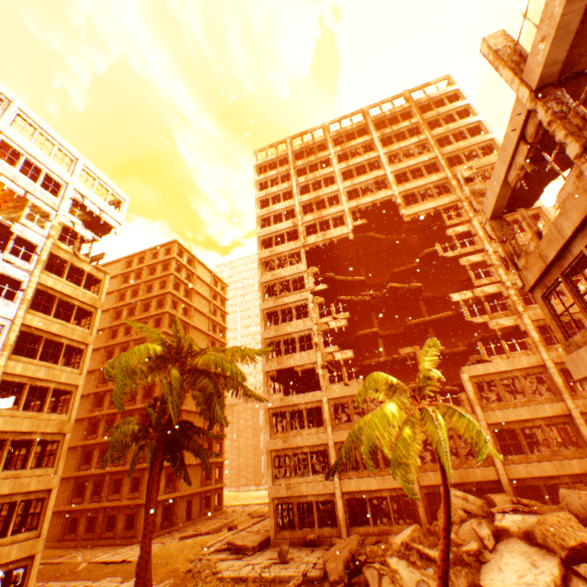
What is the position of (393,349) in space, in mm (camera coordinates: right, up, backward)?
(11804, -6691, -34812)

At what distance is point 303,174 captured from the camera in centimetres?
3716

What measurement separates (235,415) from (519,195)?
73.1m

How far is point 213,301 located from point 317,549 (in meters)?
39.2

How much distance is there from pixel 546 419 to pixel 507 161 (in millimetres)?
17139

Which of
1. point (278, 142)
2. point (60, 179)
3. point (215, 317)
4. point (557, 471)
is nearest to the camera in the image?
point (557, 471)

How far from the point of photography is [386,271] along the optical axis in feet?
120

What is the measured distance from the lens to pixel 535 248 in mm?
8977

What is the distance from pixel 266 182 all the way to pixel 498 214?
30.8m

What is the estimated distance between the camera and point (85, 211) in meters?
26.5

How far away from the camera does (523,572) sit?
434 inches

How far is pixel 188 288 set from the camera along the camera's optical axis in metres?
45.5

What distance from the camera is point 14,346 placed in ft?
57.4

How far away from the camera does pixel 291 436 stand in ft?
73.7

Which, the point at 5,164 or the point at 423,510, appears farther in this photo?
the point at 5,164

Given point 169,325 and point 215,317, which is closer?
point 169,325

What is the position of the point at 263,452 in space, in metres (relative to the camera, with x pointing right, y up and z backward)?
(-6.67, -35.61, -65.69)

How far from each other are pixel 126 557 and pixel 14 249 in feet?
82.3

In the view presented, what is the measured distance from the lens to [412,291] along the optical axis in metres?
28.7

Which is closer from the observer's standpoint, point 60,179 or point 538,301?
point 538,301

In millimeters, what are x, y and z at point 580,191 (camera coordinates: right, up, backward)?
(6546, 2336, -6703)

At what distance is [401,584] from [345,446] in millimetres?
5726

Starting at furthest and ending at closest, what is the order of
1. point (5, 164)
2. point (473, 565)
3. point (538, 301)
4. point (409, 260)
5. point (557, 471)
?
point (409, 260), point (5, 164), point (557, 471), point (473, 565), point (538, 301)
